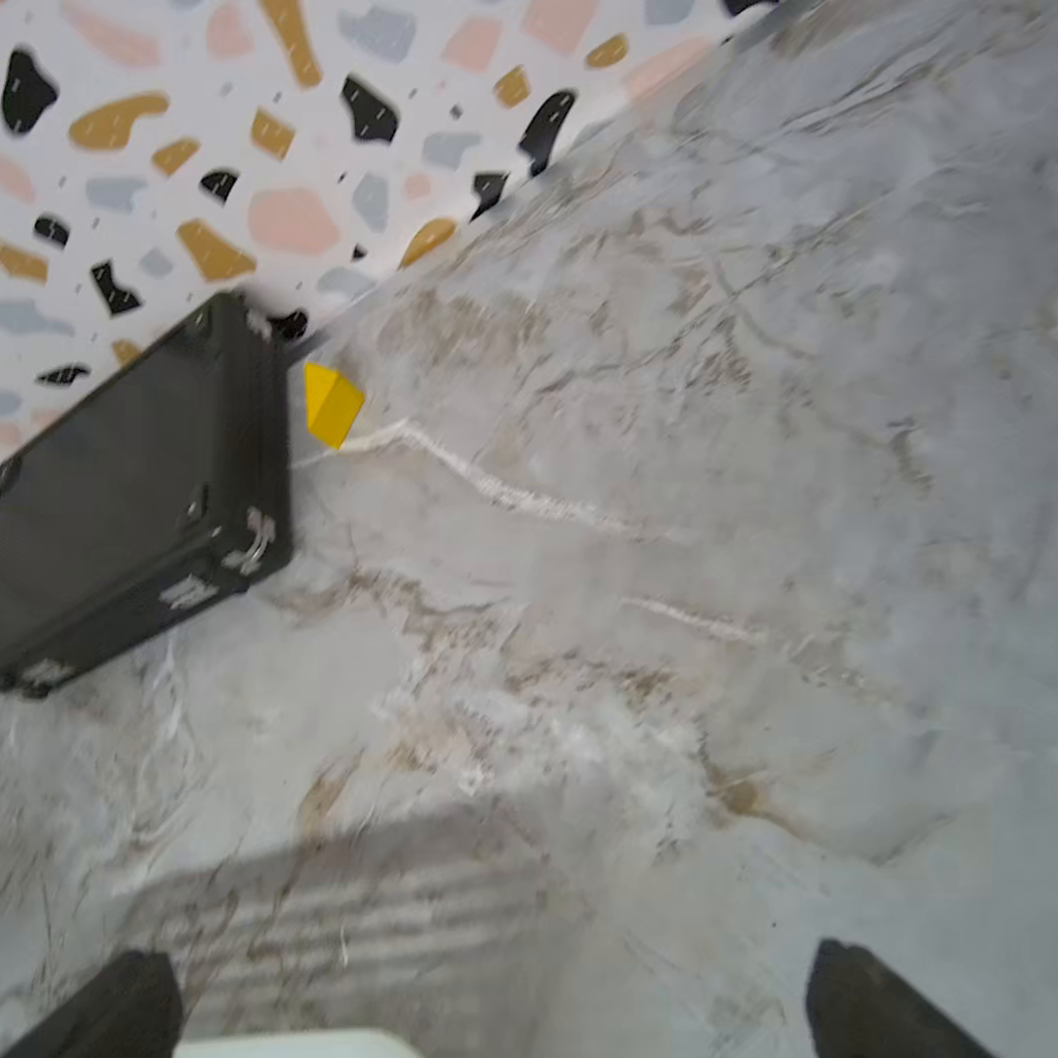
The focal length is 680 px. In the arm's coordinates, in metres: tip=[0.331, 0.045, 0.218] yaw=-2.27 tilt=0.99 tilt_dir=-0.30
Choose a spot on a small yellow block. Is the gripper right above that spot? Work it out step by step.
Small yellow block: at (333, 398)
Going straight down, the gripper lands at: (775, 942)
Error right in the image ≈ -0.229 m
Error up in the image ≈ 0.305 m
Image right, in the arm's axes = (cos(yaw), sin(yaw)) = (cos(-2.27), sin(-2.27)) = (-0.644, -0.765)
Image up, in the arm's axes = (-sin(yaw), cos(yaw)) = (0.765, -0.644)
Move = error right · image right + error up · image up = -0.229 · (-0.644, -0.765) + 0.305 · (0.765, -0.644) = (0.381, -0.021) m
New position = tip + move = (0.331, 0.045) + (0.381, -0.021) = (0.712, 0.024) m
Length of the move = √(0.381² + (-0.021)²) = 0.382 m
Lined up (within 0.02 m)? 0.382 ≥ 0.02, so no
